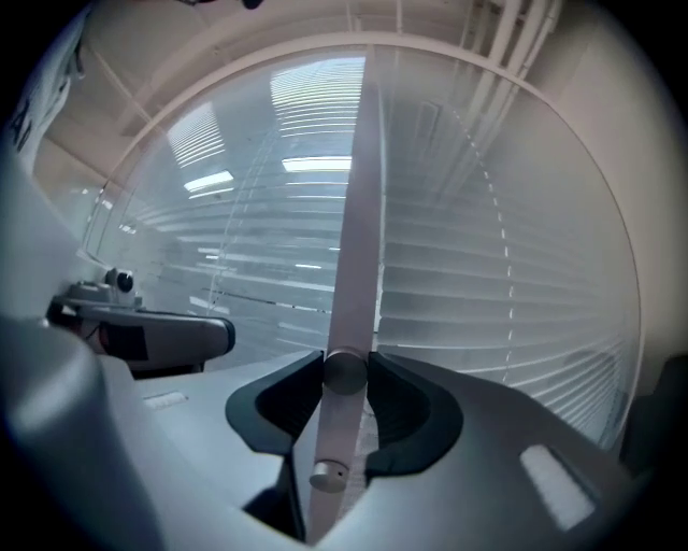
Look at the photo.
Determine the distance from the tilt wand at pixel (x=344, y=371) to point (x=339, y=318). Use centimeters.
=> They're about 3.6 centimeters apart.
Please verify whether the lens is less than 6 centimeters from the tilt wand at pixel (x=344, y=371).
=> Nope
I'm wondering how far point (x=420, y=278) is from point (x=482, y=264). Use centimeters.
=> Straight line: 8.1 centimeters.
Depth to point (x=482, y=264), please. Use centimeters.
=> Its depth is about 15.3 centimeters.
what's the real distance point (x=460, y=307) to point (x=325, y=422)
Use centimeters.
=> Best guess: 16.1 centimeters.
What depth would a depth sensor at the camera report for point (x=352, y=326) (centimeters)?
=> It's about 10.3 centimeters away.
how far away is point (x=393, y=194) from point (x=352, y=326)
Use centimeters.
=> Roughly 16.0 centimeters in a straight line.
